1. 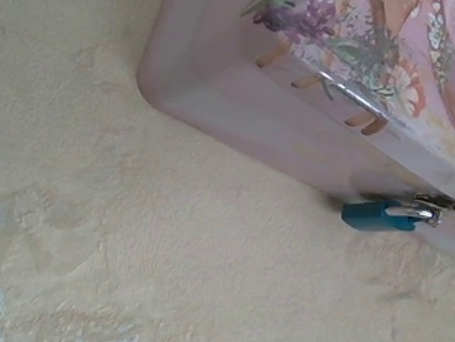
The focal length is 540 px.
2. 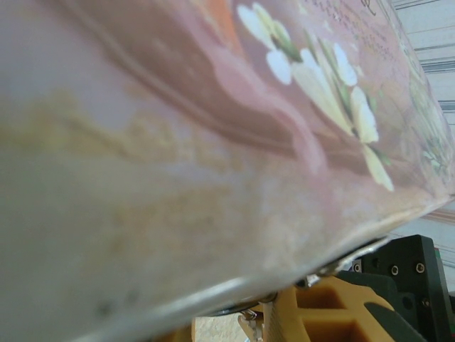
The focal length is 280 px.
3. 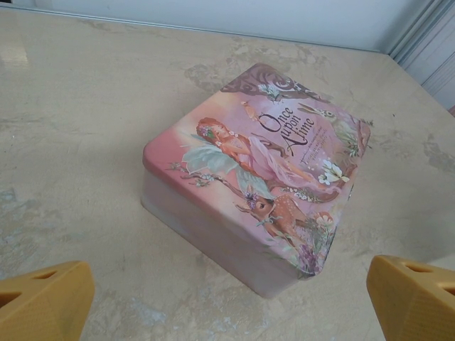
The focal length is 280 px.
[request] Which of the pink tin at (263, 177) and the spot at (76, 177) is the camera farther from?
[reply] the spot at (76, 177)
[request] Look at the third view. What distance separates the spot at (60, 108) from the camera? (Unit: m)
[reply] around 0.35 meters
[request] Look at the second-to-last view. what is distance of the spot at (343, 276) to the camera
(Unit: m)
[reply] around 0.13 meters
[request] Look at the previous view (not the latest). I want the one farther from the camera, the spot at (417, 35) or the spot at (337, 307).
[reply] the spot at (417, 35)
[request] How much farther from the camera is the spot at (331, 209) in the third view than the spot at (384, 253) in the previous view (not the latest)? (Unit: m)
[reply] 0.10 meters
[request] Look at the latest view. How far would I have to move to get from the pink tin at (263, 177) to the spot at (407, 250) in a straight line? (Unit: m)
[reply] around 0.26 meters
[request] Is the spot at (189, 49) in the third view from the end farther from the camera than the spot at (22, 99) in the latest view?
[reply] no
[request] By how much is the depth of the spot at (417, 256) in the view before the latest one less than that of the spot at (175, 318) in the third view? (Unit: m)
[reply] 0.10 meters
